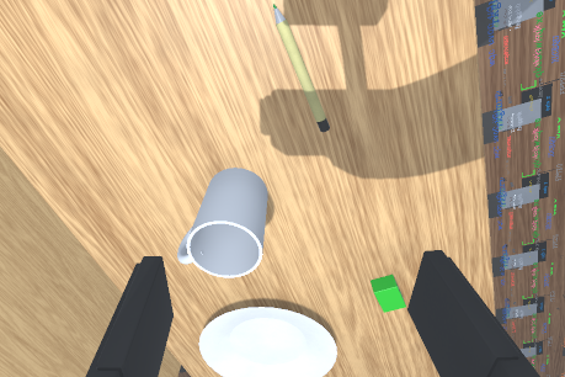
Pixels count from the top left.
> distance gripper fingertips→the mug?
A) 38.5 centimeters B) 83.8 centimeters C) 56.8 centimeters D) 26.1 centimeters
D) 26.1 centimeters
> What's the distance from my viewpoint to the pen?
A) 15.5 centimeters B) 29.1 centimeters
B) 29.1 centimeters
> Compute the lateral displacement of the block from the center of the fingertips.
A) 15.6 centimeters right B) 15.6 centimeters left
A) 15.6 centimeters right
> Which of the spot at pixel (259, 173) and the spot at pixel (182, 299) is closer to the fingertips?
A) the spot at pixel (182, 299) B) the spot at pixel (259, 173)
B) the spot at pixel (259, 173)
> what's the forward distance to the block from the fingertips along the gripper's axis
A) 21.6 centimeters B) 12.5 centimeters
A) 21.6 centimeters
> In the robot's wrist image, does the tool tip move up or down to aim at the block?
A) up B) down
B) down
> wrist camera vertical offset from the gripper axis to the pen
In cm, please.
1.9 centimeters up
